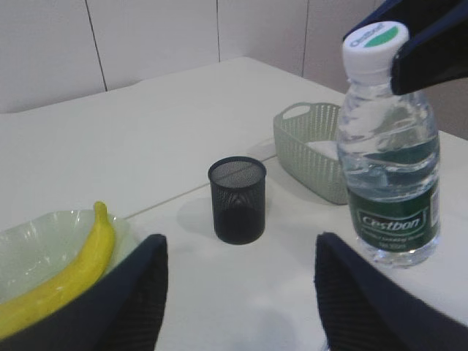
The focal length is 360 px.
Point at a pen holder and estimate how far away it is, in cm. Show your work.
Pixel: (237, 199)
Endpoints: (237, 156), (237, 244)
Size in the image = 244 - 156 = 88 px
Actual size ~ 13.0 cm
Depth = focal length * actual size / size in the image = 360 * 13.0 / 88 = 53.2 cm
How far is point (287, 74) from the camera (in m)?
1.115
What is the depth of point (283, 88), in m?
1.020
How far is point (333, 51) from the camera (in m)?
1.556
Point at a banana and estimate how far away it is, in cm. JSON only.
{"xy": [69, 274], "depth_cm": 44.7}
